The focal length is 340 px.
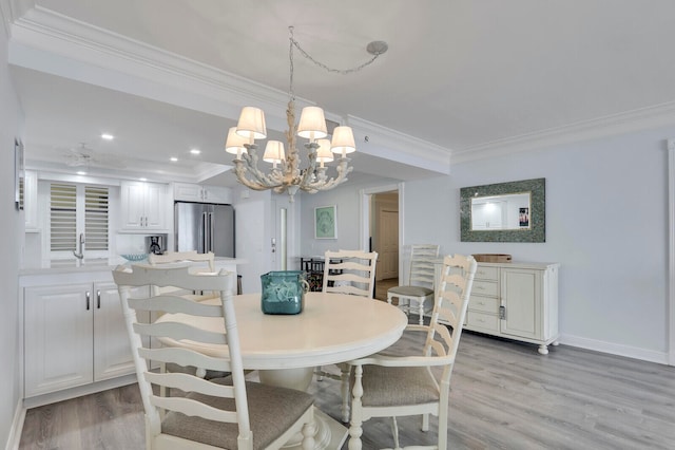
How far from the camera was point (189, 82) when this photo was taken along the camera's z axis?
242 cm

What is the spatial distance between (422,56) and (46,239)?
5440mm

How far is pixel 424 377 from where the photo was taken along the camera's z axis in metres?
1.70

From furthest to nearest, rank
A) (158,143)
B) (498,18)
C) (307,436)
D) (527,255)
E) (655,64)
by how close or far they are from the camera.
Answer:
(527,255), (158,143), (655,64), (498,18), (307,436)

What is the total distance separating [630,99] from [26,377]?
5.13 metres

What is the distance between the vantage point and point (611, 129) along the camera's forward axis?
3.46 m

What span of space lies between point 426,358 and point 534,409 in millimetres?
1370

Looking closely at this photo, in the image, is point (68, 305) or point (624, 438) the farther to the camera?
point (68, 305)

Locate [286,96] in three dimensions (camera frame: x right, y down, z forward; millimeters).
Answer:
(-422, -1058, 2826)

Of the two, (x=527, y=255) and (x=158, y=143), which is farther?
(x=527, y=255)

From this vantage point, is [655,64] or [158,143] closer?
[655,64]

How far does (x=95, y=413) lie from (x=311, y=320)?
1.78m

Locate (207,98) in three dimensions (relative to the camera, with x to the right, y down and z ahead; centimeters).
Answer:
(-96, -92, 251)

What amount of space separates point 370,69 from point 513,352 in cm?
304

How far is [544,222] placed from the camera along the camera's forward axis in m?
3.91

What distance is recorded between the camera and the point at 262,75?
98.5 inches

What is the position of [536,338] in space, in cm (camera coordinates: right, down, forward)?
(202, 115, 347)

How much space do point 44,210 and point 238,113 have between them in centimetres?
405

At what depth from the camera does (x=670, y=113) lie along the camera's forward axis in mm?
3139

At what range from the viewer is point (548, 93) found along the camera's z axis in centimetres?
286

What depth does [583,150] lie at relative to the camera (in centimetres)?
366

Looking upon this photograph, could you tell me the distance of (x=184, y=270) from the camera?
1.03 m

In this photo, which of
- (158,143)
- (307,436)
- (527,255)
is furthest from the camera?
(527,255)
